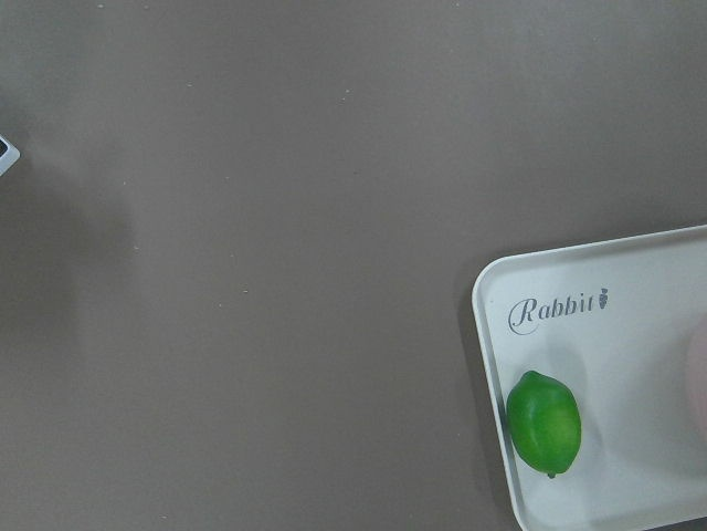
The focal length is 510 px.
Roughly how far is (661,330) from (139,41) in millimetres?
489

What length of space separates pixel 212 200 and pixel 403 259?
16.0 centimetres

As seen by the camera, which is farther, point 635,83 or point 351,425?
point 635,83

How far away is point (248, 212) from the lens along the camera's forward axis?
0.410 m

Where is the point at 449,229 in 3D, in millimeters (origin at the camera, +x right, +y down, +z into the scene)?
(78, -32, 420)

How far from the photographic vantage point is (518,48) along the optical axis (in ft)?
1.462

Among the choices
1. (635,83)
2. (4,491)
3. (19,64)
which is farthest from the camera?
(635,83)

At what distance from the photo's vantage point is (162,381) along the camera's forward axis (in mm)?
389

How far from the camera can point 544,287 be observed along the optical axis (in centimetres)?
41.8

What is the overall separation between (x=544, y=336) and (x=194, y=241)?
28.7 cm

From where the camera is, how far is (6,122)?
40.6cm

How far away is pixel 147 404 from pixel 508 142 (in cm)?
35.7

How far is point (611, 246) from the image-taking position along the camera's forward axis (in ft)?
1.397

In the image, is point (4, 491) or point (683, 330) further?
point (683, 330)

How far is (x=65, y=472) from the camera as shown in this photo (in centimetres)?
37.5

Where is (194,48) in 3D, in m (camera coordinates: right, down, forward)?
(-0.132, -0.182, 0.425)

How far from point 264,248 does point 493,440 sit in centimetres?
23.3

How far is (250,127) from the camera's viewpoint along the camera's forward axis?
41.9 cm

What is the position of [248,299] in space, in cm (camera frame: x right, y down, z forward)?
(-8.3, 2.4, 40.1)

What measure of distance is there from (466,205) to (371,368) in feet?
0.506

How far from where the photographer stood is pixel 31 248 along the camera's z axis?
39.5 cm

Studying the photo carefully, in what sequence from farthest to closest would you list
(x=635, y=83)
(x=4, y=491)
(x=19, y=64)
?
(x=635, y=83) > (x=19, y=64) > (x=4, y=491)

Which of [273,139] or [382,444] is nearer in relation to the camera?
[382,444]
